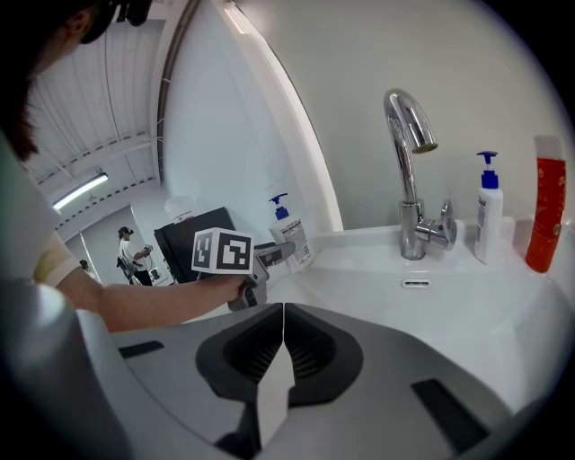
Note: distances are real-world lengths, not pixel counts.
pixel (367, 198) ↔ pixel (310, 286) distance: 13.3 inches.
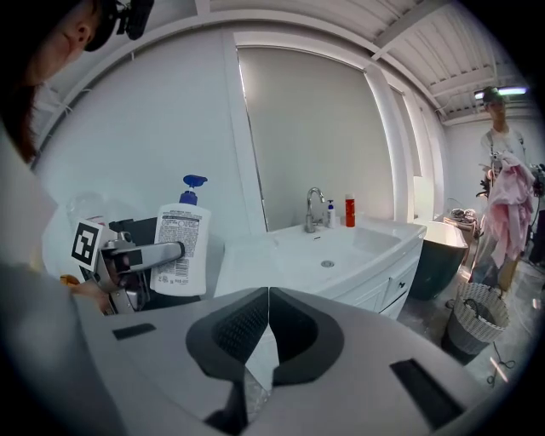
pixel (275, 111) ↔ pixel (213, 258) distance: 43.0 inches.
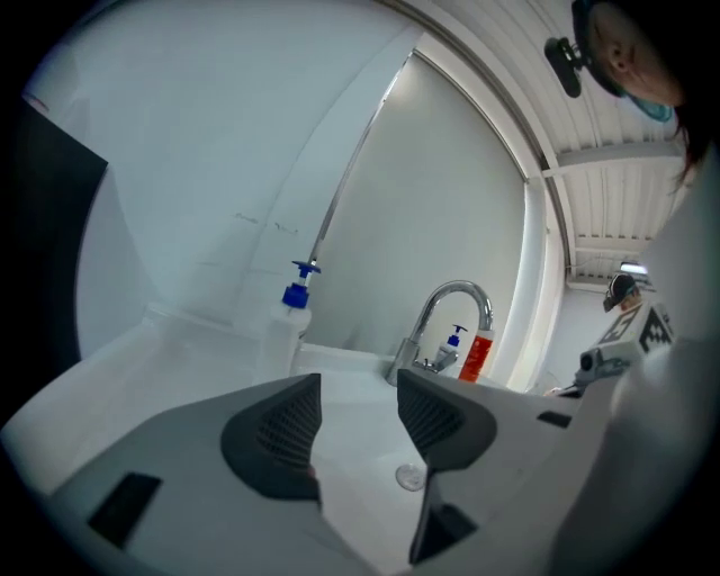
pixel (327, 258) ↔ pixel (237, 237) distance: 9.8 inches.
